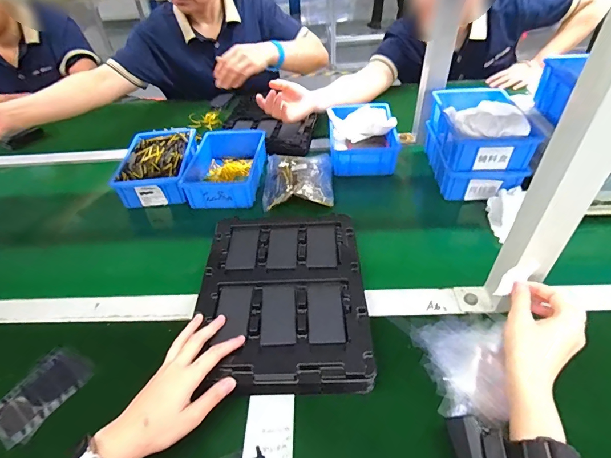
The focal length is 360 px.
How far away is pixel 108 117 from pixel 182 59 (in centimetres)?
27.4

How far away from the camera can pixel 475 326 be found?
1.551 ft

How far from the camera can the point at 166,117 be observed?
1.105 metres

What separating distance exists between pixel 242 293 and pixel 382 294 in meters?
0.195

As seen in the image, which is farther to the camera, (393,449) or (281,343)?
(281,343)

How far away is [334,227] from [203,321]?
0.250 meters

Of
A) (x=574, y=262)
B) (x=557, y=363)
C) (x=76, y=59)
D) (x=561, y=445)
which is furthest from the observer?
(x=76, y=59)

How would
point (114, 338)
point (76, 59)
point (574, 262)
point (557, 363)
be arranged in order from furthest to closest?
point (76, 59) → point (574, 262) → point (114, 338) → point (557, 363)

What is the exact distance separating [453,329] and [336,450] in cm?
20.9

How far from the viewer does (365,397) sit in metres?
0.416

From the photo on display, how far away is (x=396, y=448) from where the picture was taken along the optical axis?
0.379m

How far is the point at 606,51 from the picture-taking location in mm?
294

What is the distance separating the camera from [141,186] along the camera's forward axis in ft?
2.186

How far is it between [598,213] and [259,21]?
3.026 ft

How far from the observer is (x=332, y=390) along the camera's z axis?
0.422 m

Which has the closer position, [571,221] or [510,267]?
[571,221]

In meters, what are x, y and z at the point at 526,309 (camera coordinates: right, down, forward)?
(0.233, 0.085, 0.388)

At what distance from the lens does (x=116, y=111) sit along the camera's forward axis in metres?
1.039

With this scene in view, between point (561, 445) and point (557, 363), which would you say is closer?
point (561, 445)

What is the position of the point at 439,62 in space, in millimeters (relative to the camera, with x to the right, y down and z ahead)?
(261, -326, 718)

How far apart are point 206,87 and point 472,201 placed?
848 millimetres

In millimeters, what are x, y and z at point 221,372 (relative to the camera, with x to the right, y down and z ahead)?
(-98, 166, 411)

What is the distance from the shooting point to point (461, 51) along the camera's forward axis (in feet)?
3.404
